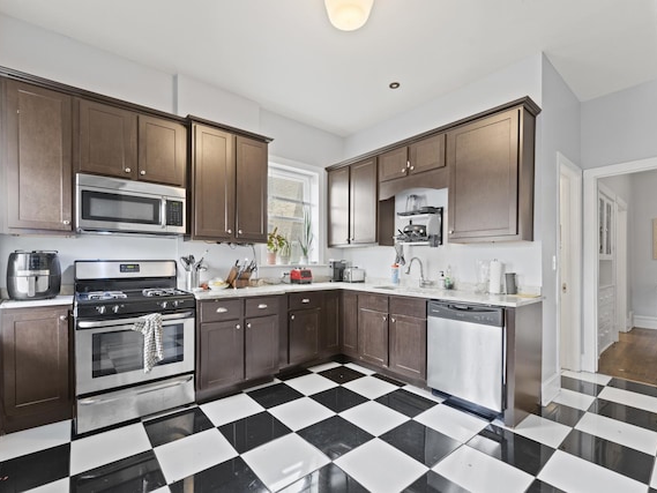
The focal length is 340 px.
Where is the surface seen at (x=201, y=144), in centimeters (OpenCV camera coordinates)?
(-119, -95, 319)

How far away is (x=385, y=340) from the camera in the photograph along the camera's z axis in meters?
3.44

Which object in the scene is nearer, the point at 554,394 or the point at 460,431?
the point at 460,431

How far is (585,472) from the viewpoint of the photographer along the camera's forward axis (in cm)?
199

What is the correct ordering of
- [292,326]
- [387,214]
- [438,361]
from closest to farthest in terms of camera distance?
[438,361] < [292,326] < [387,214]

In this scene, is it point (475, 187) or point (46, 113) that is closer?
point (46, 113)

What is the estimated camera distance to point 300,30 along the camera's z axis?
2.70 meters

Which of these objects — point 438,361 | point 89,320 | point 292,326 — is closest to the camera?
point 89,320

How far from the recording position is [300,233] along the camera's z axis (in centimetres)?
456

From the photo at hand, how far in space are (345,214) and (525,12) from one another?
263 cm

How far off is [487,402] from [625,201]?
492cm

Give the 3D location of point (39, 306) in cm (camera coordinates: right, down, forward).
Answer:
(-196, 41, 230)

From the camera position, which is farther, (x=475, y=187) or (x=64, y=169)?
(x=475, y=187)

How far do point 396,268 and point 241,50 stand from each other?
2737mm

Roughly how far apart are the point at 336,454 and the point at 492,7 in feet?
10.4

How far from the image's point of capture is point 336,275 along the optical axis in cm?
457

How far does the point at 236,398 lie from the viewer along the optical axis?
115 inches

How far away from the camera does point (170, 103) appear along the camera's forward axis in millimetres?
3323

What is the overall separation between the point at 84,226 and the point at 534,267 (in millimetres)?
3679

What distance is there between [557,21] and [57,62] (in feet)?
12.8

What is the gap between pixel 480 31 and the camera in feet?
8.91

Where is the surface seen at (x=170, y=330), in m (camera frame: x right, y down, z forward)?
(-1.25, 0.66, 2.69)

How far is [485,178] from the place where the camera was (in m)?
3.04
